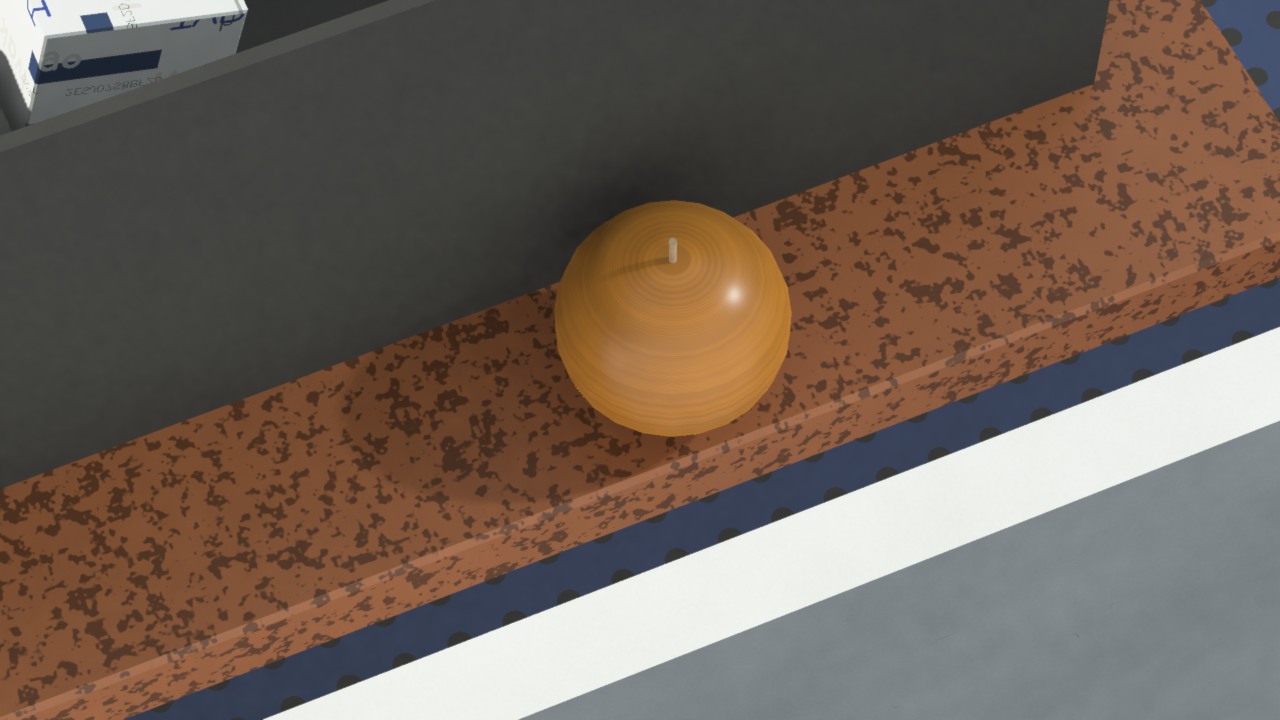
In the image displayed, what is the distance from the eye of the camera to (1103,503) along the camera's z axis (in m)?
0.69

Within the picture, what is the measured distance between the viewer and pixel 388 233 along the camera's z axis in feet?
3.38

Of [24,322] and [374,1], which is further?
[374,1]

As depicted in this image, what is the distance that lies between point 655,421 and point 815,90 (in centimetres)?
12.3

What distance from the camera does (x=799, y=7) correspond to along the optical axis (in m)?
1.02

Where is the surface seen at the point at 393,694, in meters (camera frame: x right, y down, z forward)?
(-0.049, 0.066, 0.658)

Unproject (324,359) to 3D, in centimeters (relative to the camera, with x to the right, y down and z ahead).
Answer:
(-10.2, 0.0, 107.3)

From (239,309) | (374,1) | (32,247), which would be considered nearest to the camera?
(32,247)

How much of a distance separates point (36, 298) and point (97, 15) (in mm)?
114

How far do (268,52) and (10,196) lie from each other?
83 mm

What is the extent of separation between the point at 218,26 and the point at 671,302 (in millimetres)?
180

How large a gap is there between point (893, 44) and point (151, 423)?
0.874ft

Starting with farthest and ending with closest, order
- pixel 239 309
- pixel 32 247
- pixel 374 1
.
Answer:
1. pixel 374 1
2. pixel 239 309
3. pixel 32 247

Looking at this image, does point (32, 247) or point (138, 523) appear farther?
point (138, 523)

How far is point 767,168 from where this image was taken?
1091 millimetres

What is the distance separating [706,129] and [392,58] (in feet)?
0.45

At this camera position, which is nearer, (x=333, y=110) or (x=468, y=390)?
(x=333, y=110)

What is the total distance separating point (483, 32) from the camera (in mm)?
965

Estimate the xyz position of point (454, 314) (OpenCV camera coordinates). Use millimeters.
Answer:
(-61, -15, 1084)

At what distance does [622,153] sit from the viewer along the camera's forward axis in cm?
104.8

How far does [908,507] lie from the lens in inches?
26.72

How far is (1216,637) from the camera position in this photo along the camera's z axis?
777mm

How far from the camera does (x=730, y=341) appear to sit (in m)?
1.01
